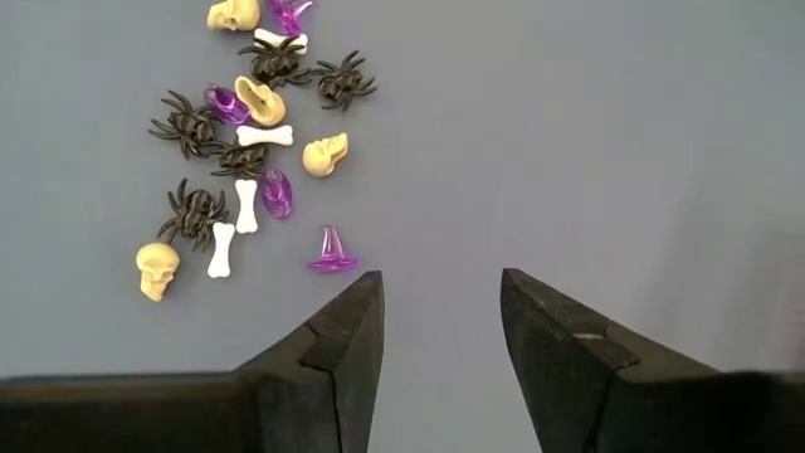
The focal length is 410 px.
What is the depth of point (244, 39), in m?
0.198
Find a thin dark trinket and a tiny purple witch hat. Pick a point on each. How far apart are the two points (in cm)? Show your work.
Thin dark trinket: pixel (199, 212), depth ≈ 18.7 cm
Tiny purple witch hat: pixel (333, 263), depth ≈ 19.1 cm
Difference across the image ≈ 6.6 cm
Depth difference = 19.1 - 18.7 = 0.4 cm
Distance = √(difference across the image² + depth difference²) = √(6.6² + 0.4²) = 6.6 cm
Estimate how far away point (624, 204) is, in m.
0.216
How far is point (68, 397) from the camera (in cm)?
3.4
